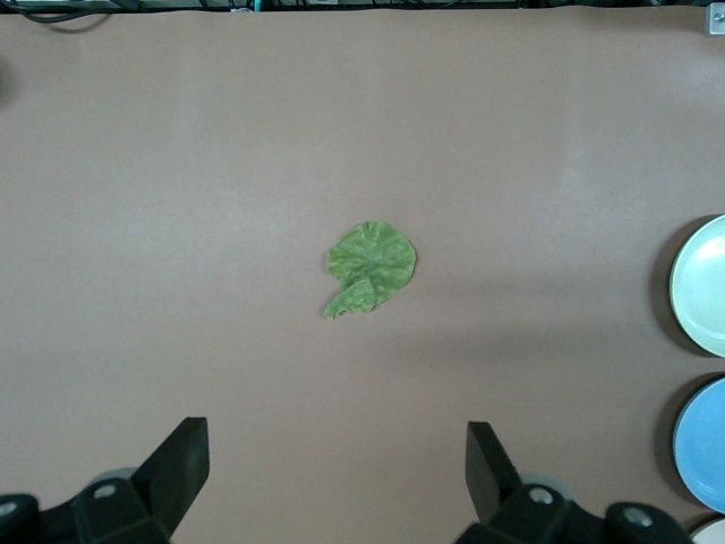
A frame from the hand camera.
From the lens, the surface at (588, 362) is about 0.602 metres away.
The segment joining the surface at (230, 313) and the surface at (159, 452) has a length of 0.485 metres.
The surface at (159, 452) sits 0.124 metres from the camera.
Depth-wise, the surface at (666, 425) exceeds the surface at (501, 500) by 0.495 metres.
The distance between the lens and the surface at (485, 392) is 0.603 metres.
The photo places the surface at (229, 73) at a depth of 0.579 metres.
